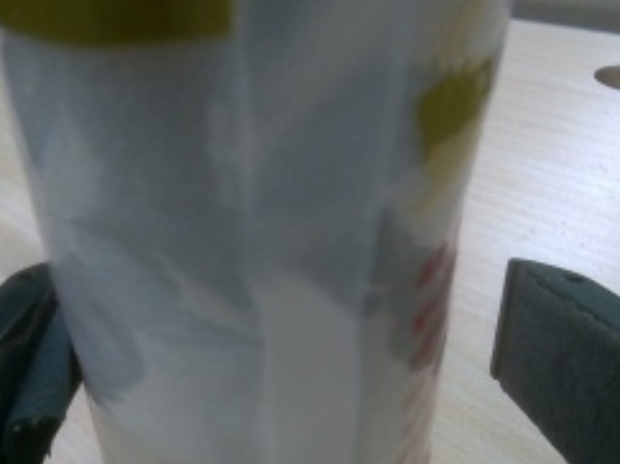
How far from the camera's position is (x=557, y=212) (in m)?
0.25

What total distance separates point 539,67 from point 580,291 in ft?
1.09

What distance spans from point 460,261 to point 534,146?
10.6cm

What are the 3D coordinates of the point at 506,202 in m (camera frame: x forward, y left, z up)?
(0.254, -0.084, 0.013)

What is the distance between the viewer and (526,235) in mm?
234

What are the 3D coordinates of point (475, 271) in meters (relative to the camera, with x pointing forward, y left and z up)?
(0.216, -0.061, -0.015)

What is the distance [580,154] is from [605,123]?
4.0 cm

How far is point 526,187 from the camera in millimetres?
264

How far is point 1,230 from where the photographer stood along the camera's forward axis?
0.24 metres

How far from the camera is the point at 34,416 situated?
0.211 ft

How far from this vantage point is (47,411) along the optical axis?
0.215 feet

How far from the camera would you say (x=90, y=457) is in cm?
15.0

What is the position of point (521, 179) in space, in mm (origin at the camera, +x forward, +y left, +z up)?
(269, -96, 24)

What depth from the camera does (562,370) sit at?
0.279ft

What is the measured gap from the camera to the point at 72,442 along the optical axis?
0.503ft

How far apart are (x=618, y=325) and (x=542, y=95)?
0.969ft
